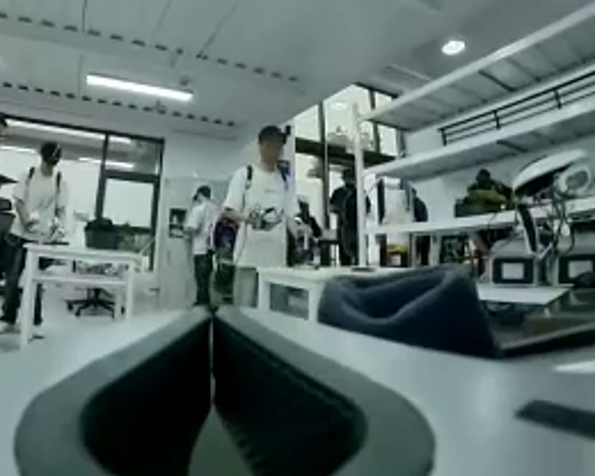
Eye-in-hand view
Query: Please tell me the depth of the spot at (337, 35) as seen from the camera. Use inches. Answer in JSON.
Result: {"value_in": 120.2}
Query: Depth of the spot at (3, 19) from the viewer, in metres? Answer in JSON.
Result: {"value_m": 2.044}
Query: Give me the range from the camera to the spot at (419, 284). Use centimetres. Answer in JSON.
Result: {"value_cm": 15.8}
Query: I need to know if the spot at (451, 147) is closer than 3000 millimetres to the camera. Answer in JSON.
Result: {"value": true}
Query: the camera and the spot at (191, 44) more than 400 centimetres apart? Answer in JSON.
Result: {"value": false}
